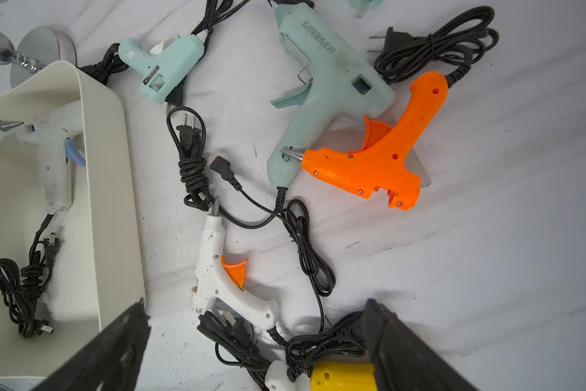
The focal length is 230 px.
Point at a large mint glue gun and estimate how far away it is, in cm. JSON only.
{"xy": [326, 82], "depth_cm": 23.1}
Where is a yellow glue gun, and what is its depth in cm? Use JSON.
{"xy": [340, 376], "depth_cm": 21.6}
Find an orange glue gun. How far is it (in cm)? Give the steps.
Location: (377, 162)
Endpoints: (372, 120), (416, 202)
Apparent span = sqrt((416 - 372)**2 + (202 - 120)**2) = 93 px
Physical span ~ 7.8 cm
Depth = focal length * physical span / apparent span = 230 * 7.8 / 93 = 19.3 cm
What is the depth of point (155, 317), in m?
0.315
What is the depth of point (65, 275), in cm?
37.0
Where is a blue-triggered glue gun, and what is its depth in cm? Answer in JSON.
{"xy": [55, 162], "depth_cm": 35.8}
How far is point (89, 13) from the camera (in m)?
0.411
